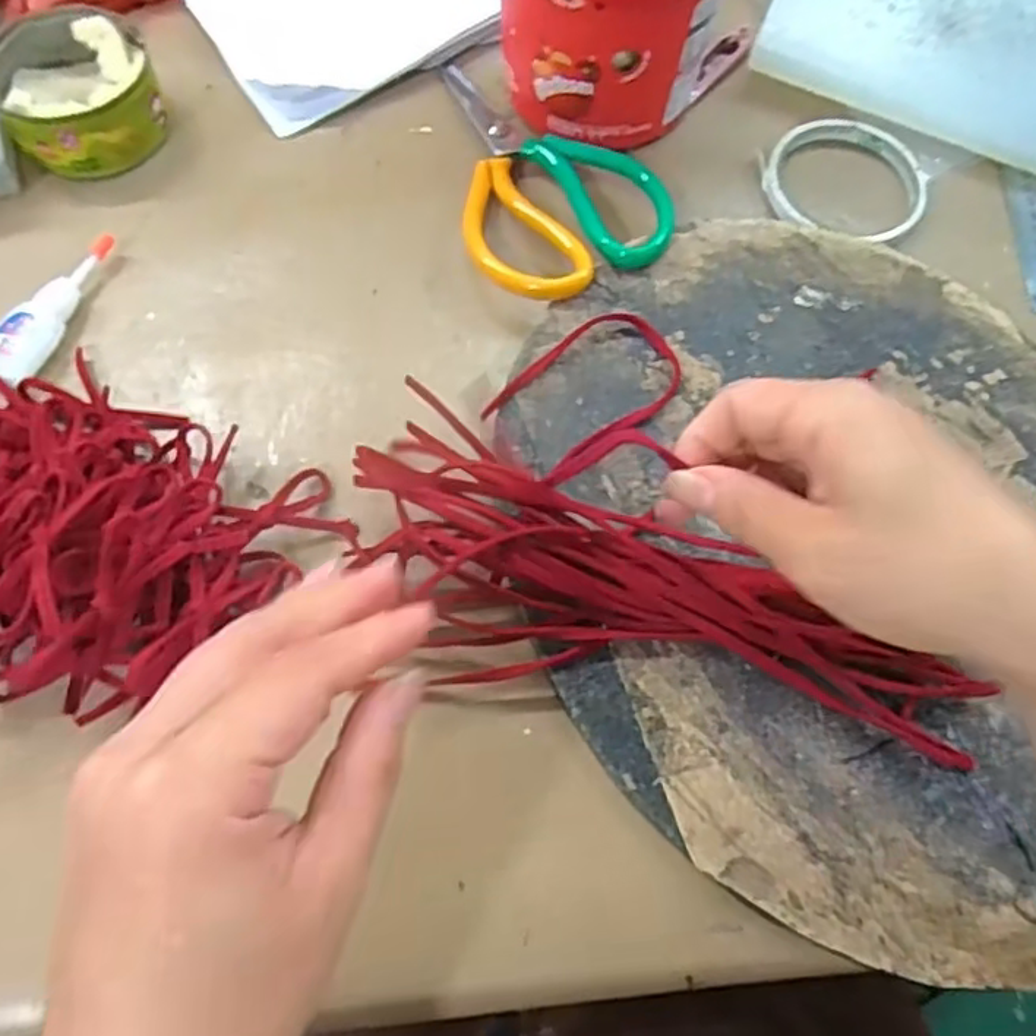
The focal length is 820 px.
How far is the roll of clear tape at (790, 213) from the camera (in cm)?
45.3
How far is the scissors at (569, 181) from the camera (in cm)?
44.1
